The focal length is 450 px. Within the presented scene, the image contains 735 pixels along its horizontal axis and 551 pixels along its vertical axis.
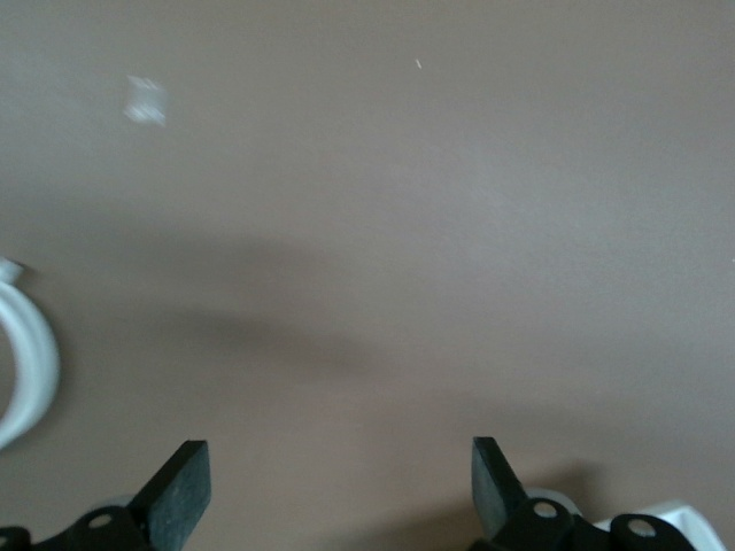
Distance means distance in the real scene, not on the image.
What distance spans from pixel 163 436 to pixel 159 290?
0.128 m

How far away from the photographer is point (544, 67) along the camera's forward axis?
35.7 cm

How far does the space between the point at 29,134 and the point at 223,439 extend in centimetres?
29.0

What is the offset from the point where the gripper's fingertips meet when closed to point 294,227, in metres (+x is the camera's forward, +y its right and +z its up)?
(0.200, -0.052, 0.105)

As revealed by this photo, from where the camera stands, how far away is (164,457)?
1.268 ft

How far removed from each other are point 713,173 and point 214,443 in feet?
1.605

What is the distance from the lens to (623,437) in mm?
407

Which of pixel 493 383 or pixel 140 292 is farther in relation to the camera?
pixel 493 383

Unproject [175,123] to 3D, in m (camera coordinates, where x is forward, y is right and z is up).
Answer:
(0.348, -0.154, 0.124)

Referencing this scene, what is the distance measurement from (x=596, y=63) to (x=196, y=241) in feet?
1.168

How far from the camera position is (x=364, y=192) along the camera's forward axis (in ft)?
1.193

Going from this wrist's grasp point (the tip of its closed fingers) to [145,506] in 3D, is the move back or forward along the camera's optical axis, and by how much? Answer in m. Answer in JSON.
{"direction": "back", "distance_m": 0.050}

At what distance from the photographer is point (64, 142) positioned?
34.5 centimetres

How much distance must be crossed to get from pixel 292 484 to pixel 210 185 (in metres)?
0.269

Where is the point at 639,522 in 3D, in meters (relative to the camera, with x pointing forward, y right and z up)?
(0.096, 0.058, -0.053)

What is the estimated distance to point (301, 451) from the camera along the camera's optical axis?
1.287ft

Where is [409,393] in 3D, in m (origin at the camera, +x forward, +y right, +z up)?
(0.390, 0.034, -0.099)

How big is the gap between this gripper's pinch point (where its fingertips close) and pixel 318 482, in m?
0.264

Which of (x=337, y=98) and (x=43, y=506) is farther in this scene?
(x=43, y=506)

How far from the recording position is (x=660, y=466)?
0.413 m

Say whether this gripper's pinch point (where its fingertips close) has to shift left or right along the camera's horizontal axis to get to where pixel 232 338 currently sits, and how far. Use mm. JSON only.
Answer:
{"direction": "left", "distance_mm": 106}

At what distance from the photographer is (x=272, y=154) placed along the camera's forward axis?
1.166ft

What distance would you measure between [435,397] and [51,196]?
357 mm

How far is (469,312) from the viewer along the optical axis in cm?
38.3

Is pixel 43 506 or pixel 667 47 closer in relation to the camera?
pixel 667 47
